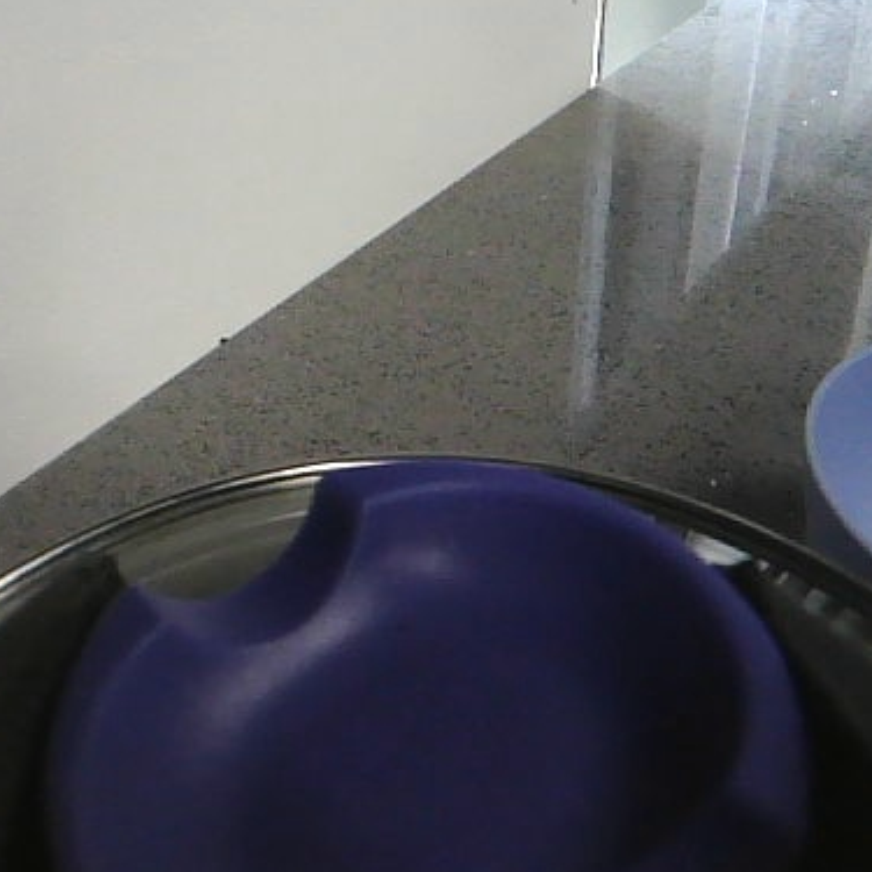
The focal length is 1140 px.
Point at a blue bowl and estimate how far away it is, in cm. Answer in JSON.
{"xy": [491, 703], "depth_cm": 10.6}
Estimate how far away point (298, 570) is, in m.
0.115
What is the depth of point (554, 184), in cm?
63.1
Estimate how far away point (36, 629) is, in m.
0.093
